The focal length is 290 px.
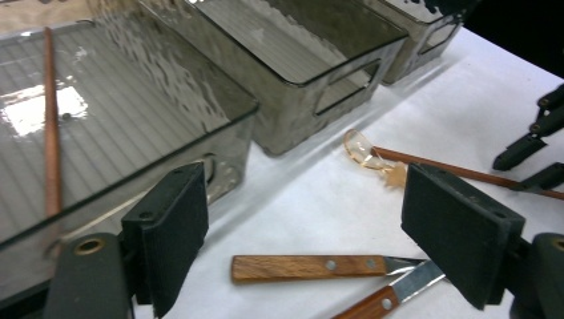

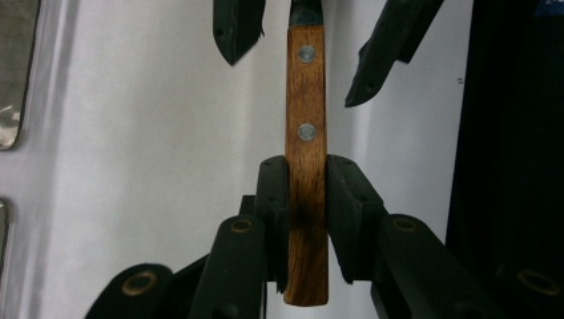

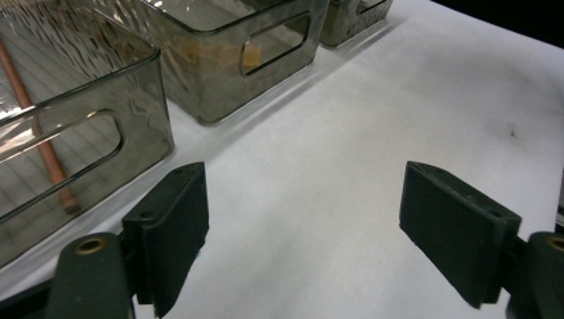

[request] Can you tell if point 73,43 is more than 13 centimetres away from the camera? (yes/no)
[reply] yes
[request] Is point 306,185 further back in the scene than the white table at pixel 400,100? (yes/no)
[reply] no
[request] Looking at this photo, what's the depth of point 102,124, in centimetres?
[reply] 20.7 centimetres
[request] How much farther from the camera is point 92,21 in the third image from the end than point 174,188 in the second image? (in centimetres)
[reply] 14.3 centimetres
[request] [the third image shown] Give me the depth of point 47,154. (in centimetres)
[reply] 17.5 centimetres
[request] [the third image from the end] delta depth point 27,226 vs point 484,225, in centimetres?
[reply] 10.2 centimetres
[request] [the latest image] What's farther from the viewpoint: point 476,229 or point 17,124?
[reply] point 17,124
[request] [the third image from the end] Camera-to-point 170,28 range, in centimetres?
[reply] 19.6 centimetres
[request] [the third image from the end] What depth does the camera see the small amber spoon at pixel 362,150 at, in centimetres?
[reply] 26.3 centimetres
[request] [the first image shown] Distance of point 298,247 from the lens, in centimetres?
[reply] 19.6 centimetres
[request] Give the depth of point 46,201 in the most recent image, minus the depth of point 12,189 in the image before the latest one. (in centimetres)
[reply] -3.2 centimetres
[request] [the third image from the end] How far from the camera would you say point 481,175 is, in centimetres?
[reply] 26.7 centimetres
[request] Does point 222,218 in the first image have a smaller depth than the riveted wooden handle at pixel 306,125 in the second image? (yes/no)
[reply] no
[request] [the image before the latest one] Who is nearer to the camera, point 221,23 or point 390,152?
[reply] point 221,23
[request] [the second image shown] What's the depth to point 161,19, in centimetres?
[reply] 16.3 centimetres
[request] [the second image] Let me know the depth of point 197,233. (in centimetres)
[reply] 15.3 centimetres
